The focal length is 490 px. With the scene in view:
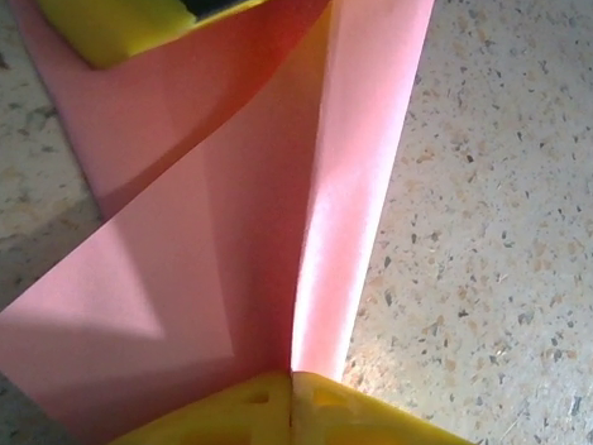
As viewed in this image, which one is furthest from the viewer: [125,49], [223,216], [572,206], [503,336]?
[572,206]

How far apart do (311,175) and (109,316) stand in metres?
0.050

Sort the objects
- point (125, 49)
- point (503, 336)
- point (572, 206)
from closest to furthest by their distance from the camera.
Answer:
point (125, 49) → point (503, 336) → point (572, 206)

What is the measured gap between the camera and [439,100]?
0.130 meters

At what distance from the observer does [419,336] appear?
11.5 cm

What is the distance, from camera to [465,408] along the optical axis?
11.7 cm

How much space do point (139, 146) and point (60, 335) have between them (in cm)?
3.7

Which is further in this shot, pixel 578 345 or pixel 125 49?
pixel 578 345

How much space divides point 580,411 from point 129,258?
12.4 centimetres

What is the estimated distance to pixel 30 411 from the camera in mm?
78

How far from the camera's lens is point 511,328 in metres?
0.128

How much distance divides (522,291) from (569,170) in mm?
44

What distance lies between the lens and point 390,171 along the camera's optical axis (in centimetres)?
11.8

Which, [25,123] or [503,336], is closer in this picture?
[25,123]

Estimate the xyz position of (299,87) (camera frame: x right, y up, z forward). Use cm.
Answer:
(0.1, 3.1, 11.2)

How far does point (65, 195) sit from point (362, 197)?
6.2cm

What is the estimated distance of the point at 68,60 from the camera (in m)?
0.090

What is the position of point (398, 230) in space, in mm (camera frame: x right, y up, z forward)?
(24, -2, 117)

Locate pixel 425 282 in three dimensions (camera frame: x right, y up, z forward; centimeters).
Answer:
(3.1, -1.4, 11.8)

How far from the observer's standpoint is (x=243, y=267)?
0.321 ft

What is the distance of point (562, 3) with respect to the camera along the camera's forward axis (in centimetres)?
16.3

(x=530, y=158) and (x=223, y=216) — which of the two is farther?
(x=530, y=158)

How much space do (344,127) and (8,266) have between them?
7.5 centimetres
